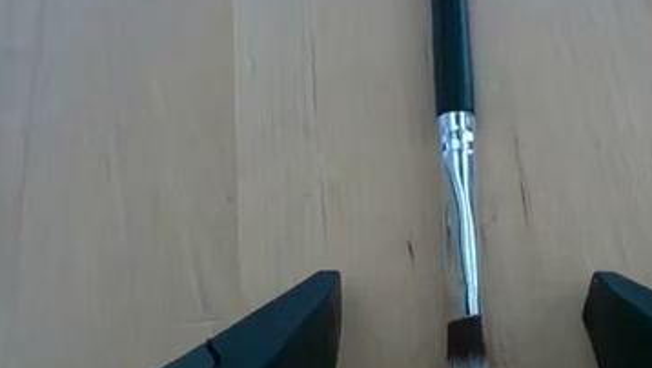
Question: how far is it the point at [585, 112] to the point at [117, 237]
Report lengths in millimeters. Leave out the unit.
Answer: 87

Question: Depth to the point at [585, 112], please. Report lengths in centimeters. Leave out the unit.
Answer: 10.1

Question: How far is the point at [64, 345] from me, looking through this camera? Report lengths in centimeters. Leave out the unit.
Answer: 10.7

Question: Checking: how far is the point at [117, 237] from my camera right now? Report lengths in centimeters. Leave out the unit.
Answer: 11.1

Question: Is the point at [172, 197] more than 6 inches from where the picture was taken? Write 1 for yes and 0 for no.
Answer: 0

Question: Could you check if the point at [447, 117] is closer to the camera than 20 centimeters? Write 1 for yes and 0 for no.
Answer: 1

